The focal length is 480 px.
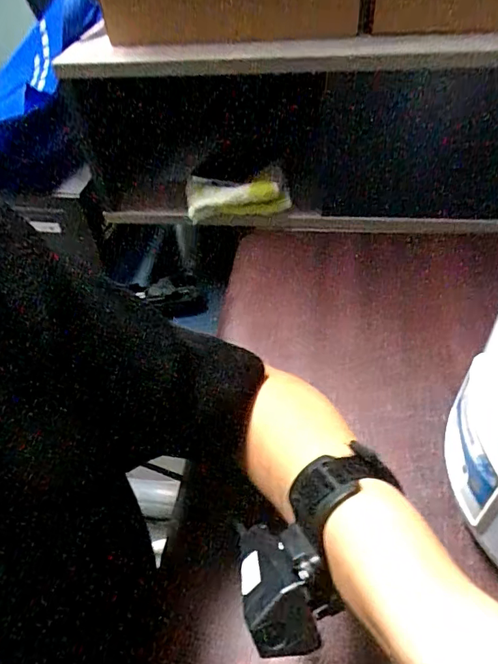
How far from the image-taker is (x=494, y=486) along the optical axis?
0.908ft

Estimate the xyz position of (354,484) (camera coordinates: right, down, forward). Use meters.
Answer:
(0.051, 0.073, 0.230)

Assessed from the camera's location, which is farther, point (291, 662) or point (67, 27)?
point (67, 27)

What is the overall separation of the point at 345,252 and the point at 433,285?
151 millimetres

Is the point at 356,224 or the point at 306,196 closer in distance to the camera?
the point at 356,224

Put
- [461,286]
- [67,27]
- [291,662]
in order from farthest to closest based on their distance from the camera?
[461,286] > [67,27] > [291,662]

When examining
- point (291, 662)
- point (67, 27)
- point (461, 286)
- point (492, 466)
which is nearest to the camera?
point (492, 466)

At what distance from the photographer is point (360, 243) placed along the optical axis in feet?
2.053

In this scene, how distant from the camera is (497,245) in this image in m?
0.637

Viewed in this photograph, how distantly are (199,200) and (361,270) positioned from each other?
23.9 cm

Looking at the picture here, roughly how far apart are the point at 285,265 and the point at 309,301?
0.076 meters

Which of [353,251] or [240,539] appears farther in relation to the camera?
[353,251]

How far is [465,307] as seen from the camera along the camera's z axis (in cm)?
74.6

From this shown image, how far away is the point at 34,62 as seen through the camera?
0.614 m

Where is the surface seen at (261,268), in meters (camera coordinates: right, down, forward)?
(0.018, -0.094, 0.711)

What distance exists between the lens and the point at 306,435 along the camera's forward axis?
31.9cm

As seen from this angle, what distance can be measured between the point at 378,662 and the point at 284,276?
0.502 metres

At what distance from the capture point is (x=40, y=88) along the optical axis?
0.633 m

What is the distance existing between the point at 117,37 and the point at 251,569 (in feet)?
1.815

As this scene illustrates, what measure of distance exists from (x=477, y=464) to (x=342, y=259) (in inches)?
16.07

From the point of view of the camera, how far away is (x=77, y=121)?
639 mm

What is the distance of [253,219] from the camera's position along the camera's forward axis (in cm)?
62.7

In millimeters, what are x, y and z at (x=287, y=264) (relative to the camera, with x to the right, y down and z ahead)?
(55, -97, 687)
